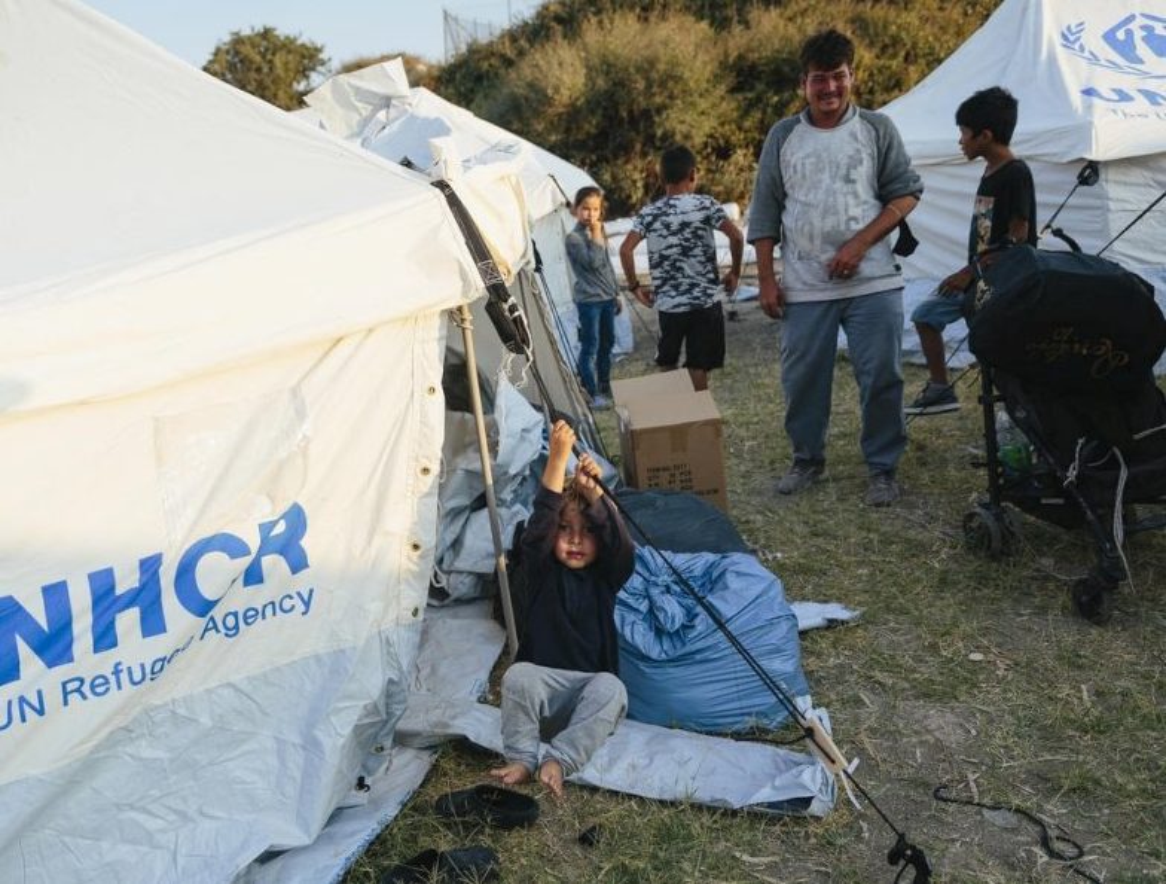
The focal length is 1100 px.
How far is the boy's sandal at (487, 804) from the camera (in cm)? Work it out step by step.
Endpoints: (437, 799), (538, 815)
Real size ≈ 27.3 cm
Size in pixels = √((538 − 437)² + (815 − 799)²) = 102 px
Depth = focal length × real size / size in pixels = 1100 × 27.3 / 102 = 294.4 cm
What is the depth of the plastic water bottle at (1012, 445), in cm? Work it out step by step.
Endpoints: (1004, 409), (1009, 474)
Real size ≈ 26.9 cm
Size in pixels = √((1009 − 1004)² + (474 − 409)²) = 65 px
Depth = focal length × real size / size in pixels = 1100 × 26.9 / 65 = 455.2 cm
